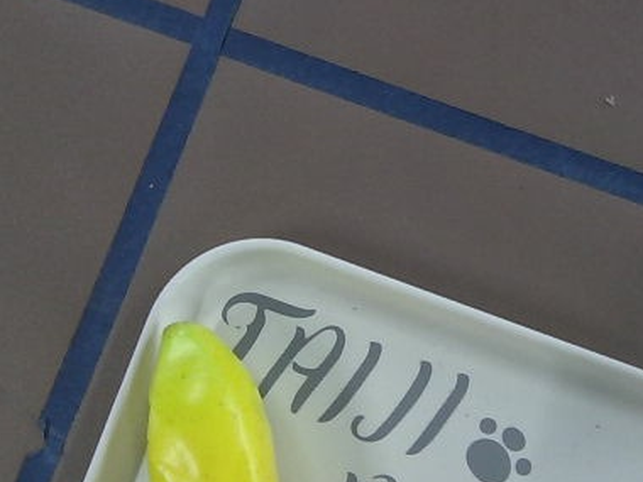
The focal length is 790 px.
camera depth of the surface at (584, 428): 234 mm.
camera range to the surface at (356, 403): 240 mm.
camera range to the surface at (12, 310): 252 mm.
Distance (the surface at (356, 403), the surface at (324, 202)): 63 mm.
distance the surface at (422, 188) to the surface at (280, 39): 66 mm.
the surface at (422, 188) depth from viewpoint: 246 mm.
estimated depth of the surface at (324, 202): 248 mm.
